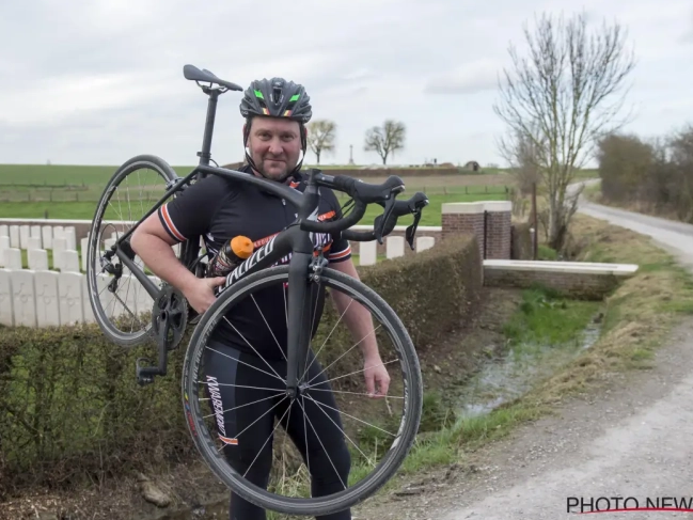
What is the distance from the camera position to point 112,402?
16.0 ft

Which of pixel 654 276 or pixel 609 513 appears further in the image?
pixel 654 276

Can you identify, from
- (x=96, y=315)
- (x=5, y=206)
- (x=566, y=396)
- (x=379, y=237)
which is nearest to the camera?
(x=379, y=237)

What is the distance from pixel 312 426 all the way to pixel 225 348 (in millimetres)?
467

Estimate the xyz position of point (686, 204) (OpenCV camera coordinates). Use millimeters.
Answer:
(15782, -2582, 31533)

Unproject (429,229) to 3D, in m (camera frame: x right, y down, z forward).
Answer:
(2.05, -0.76, 16.56)

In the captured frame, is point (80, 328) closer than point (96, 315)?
No

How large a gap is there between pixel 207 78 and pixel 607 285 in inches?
497

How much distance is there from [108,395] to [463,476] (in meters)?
2.66

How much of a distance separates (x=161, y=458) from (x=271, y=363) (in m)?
3.10

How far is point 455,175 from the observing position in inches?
2235

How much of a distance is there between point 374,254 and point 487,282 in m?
3.04

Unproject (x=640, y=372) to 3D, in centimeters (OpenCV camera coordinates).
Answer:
(316, 121, 729)

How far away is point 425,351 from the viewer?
947 centimetres

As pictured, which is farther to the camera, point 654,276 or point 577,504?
point 654,276

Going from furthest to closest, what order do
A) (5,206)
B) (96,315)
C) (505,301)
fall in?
(5,206) → (505,301) → (96,315)

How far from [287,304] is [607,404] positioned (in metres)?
4.81

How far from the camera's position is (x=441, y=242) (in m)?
12.3

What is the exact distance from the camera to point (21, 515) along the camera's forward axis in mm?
4277

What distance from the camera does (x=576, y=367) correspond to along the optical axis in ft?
25.5

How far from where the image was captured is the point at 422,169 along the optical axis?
5359 cm

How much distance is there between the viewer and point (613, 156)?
38.5 meters

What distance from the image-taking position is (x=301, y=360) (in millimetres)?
2509
